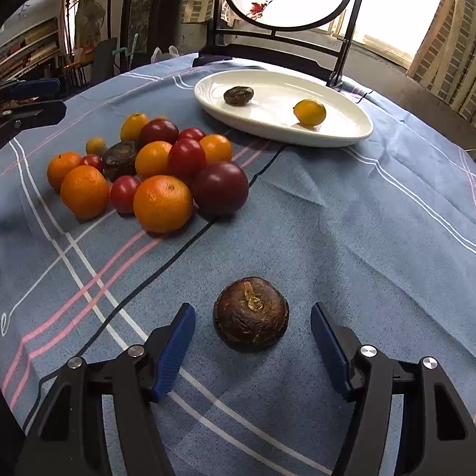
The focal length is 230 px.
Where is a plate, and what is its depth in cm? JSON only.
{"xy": [268, 116], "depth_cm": 26.0}
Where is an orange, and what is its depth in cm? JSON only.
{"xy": [162, 202], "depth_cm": 13.6}
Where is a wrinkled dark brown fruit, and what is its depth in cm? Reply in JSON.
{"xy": [252, 313], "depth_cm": 11.3}
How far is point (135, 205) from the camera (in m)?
0.140
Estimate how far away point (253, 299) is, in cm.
11.8
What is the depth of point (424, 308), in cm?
14.6
